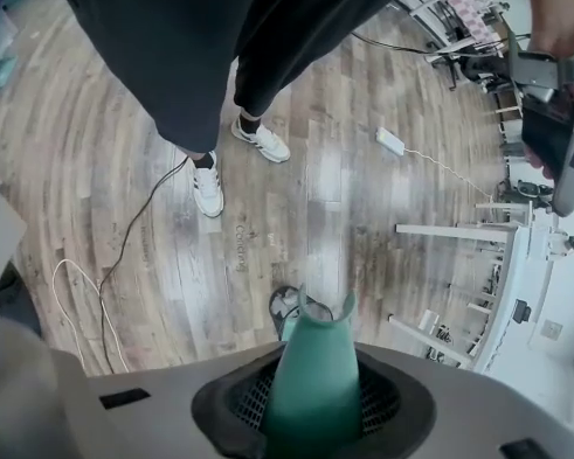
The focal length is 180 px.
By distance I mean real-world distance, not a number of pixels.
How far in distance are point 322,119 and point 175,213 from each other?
0.84 metres

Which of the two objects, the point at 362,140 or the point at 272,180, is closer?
the point at 272,180

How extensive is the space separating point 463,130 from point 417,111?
1115mm

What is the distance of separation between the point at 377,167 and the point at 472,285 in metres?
2.75

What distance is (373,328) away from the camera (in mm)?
1069

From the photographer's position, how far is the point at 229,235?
0.78 metres

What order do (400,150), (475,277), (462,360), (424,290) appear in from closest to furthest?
(462,360)
(400,150)
(424,290)
(475,277)

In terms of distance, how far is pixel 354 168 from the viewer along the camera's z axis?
3.131ft

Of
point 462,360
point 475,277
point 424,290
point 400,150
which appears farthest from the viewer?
point 475,277

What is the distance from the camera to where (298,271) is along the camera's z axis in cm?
88.0

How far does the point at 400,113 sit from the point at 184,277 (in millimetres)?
1692

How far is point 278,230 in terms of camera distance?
2.776 feet

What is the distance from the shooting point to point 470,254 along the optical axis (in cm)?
161.8

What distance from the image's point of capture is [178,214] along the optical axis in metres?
0.72

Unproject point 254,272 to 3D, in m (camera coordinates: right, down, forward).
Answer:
(-0.157, 0.200, 0.819)

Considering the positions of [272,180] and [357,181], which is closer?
[272,180]

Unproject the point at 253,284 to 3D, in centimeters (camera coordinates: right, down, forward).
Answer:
(-16.5, 25.6, 81.6)

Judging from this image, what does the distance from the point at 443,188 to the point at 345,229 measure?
1.24 m

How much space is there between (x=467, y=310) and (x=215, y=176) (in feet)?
11.96

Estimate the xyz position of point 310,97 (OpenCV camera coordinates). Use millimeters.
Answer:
(101, -718, 858)

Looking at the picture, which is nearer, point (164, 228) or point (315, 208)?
point (164, 228)

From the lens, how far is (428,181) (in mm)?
1184

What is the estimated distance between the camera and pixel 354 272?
988 millimetres
